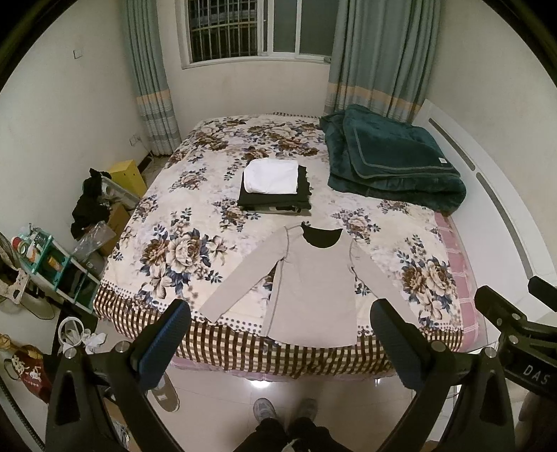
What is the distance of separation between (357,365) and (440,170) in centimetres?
103.0

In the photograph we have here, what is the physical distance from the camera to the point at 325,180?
1.165m

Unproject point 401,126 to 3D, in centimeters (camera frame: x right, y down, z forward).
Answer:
(94.9, -78.6, 135.9)

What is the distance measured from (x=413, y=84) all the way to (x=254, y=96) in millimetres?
1463

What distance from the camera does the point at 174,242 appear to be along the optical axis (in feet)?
2.886

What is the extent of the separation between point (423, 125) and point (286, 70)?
4.169 feet

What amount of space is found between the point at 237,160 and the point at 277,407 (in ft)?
4.866

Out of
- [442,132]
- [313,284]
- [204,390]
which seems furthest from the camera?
[442,132]

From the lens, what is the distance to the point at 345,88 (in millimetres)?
1506

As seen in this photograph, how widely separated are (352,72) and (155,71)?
1780mm

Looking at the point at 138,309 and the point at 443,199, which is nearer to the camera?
the point at 138,309

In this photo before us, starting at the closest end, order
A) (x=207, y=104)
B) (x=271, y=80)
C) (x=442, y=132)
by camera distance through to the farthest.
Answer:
1. (x=442, y=132)
2. (x=271, y=80)
3. (x=207, y=104)

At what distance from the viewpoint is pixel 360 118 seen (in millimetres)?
1215

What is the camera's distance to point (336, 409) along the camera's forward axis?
890 mm

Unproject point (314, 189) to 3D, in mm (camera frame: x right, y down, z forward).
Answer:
(191, -194, 1117)

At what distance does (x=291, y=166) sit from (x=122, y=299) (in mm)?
945

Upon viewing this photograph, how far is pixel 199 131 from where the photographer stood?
155.8 centimetres

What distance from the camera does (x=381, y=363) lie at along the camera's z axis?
59.2 cm

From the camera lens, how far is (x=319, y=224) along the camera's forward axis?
0.972m

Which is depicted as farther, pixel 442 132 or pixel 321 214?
pixel 442 132

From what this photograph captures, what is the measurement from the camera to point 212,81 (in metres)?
1.679

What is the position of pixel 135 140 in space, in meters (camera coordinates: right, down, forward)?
(-1.565, -0.959, 1.867)

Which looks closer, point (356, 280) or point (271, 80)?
point (356, 280)
